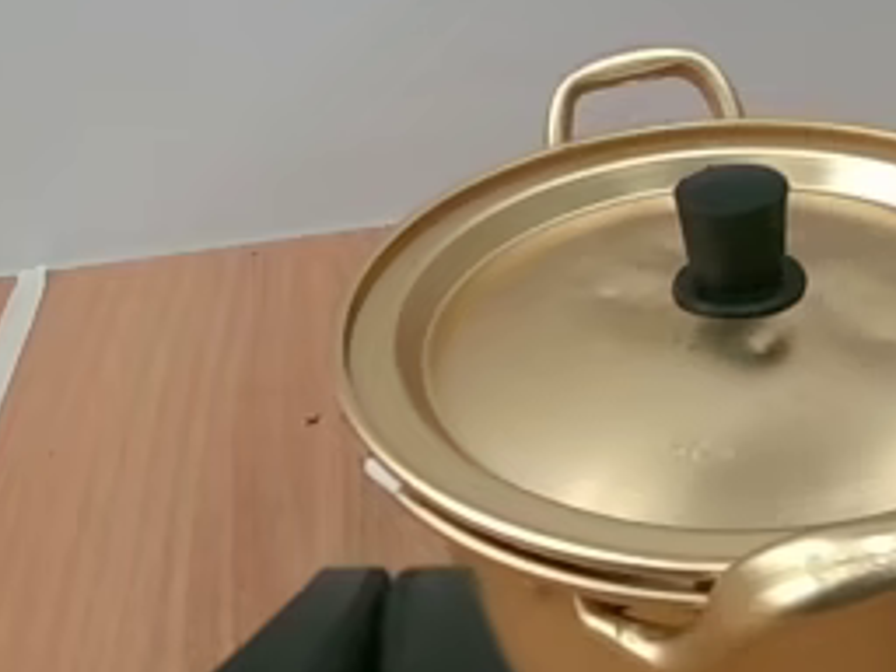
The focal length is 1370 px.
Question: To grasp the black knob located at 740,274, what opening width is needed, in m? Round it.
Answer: 0.02 m

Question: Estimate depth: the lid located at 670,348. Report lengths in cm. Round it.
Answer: 27 cm

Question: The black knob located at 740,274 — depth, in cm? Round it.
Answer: 28 cm

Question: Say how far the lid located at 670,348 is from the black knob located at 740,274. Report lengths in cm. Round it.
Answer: 2 cm

